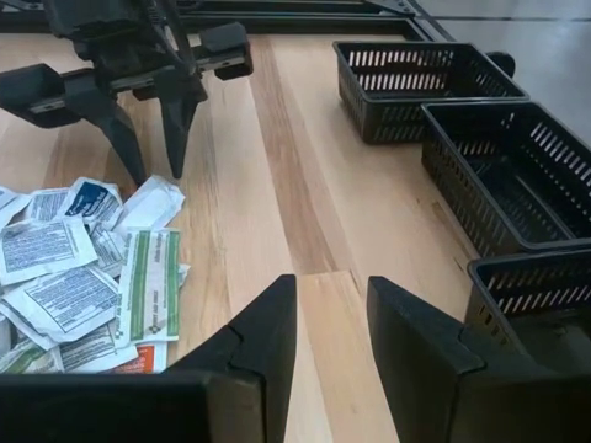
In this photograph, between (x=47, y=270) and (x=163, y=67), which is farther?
(x=163, y=67)

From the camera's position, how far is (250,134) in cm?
36.7

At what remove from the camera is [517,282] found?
0.233 m

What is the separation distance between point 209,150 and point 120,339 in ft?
0.594

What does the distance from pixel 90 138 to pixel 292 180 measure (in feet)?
0.584

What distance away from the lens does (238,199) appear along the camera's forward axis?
0.308m

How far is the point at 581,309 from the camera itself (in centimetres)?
26.3

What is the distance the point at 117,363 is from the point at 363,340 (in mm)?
137

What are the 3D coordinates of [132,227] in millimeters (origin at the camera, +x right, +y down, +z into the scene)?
(-111, 4, 272)

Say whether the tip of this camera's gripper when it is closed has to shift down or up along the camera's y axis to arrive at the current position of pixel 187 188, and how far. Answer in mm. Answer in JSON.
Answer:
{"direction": "up", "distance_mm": 44}

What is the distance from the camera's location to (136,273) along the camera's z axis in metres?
0.244

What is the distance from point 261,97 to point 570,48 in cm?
328.3

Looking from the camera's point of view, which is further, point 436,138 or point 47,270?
point 436,138

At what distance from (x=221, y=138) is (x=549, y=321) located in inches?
11.32

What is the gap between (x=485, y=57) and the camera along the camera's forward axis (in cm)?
39.5

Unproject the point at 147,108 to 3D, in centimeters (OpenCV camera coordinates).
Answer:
(-14.1, -10.7, 37.9)

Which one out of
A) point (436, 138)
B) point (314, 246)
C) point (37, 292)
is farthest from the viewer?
point (436, 138)

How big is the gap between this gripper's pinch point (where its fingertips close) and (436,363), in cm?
4.5

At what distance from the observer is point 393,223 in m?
0.306

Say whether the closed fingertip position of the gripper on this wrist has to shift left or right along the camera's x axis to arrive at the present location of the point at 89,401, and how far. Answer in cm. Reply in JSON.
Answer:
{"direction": "left", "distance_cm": 2.9}

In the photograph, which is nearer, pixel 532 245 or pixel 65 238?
pixel 532 245

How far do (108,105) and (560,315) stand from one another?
1.119 feet

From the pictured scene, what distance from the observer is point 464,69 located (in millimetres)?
424

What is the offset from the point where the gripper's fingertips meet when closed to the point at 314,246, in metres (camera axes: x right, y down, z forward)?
(0.003, -0.001, 0.175)

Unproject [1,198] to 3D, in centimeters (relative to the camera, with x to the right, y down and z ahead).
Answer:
(-20.6, -1.6, 27.8)

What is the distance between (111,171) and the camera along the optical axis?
316 millimetres

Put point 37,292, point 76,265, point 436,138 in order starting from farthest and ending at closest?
point 436,138 → point 76,265 → point 37,292
